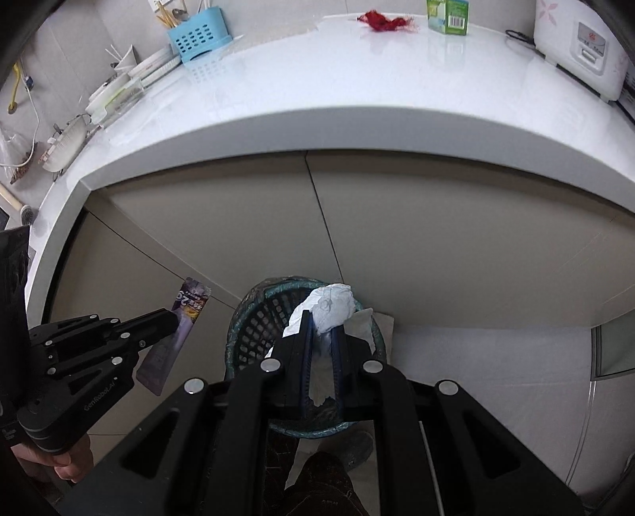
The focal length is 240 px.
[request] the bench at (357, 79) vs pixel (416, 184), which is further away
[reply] Pixel (416, 184)
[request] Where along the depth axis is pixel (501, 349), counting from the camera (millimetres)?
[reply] 720 mm
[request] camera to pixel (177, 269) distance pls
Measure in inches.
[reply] 22 in
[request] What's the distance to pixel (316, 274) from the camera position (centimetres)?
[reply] 47 cm
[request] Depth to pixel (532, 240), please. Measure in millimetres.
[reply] 222 mm
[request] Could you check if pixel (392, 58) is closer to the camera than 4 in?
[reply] No
